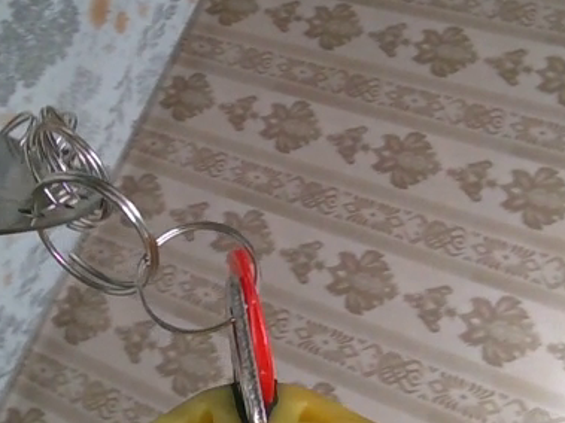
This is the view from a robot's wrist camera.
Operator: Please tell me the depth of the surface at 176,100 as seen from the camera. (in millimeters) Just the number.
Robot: 707
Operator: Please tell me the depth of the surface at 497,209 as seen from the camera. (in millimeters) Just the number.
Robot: 609
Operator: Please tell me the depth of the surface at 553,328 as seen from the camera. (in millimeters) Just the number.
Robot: 562
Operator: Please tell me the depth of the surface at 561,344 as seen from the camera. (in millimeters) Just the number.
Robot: 557
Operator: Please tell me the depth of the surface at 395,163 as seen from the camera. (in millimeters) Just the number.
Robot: 641
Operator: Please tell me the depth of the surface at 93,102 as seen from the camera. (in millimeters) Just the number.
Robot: 566
